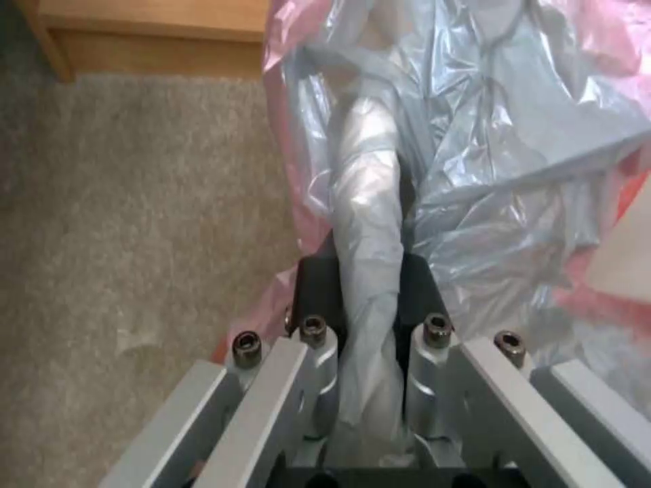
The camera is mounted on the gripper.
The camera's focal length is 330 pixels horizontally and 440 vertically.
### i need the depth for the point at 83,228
33.5 centimetres.

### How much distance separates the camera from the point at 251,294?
35.0 centimetres.

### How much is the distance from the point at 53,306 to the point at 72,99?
17.9 centimetres.

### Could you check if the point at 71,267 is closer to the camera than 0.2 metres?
No.

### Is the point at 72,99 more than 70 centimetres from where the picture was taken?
No.

